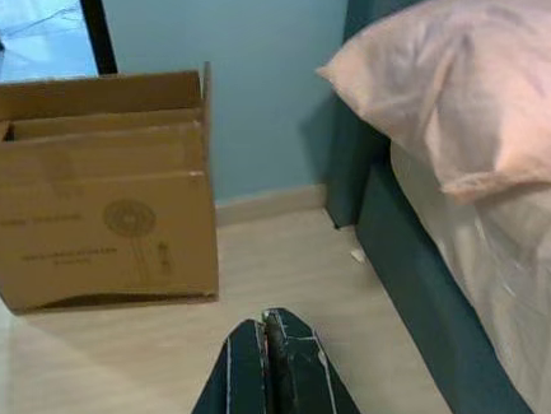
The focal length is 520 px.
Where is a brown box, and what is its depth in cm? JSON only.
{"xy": [73, 182], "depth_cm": 78.6}
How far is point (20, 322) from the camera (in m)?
1.021
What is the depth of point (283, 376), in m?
0.082
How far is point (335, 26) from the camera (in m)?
0.881
